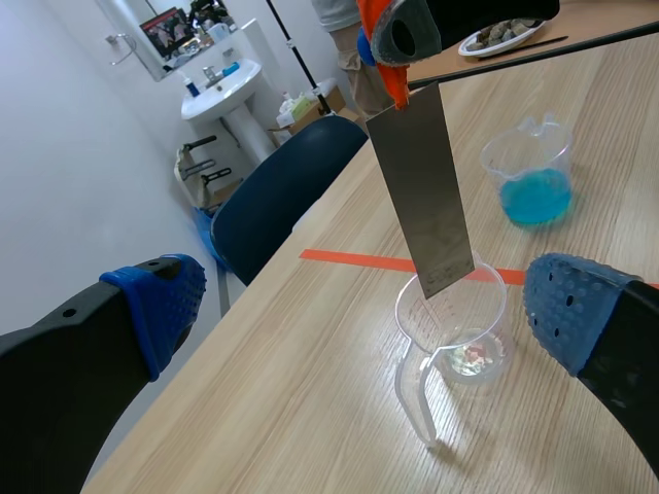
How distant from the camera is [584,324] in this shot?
3.27 inches

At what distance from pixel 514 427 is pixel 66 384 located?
0.34 metres

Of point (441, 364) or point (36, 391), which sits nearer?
point (36, 391)

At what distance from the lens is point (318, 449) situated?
39.6 cm

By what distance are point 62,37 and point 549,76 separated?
2.27 meters

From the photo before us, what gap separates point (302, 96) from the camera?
2477 mm

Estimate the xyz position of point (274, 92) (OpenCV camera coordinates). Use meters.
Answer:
(-0.372, -1.044, 2.575)

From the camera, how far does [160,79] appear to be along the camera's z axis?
8.105ft

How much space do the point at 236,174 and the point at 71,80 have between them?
3.693 feet

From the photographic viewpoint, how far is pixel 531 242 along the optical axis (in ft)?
1.49

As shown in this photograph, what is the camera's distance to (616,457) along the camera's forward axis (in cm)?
28.2

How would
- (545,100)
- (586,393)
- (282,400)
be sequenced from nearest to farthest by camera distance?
(586,393) < (282,400) < (545,100)

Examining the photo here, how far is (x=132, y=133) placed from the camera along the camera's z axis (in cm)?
211.2

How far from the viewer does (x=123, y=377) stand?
0.09m

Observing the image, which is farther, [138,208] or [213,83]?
[213,83]

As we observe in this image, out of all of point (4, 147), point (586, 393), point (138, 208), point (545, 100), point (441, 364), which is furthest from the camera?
point (138, 208)

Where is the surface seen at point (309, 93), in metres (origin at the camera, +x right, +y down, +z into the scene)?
(-0.140, -0.975, 2.420)

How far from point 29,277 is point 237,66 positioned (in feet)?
6.96

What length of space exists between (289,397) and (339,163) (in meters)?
0.54

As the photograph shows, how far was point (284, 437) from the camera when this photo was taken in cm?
42.4

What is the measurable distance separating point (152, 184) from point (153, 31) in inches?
46.16

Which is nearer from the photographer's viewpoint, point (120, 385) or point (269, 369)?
point (120, 385)

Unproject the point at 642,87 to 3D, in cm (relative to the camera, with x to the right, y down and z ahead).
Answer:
(42.9, -23.3, 55.6)
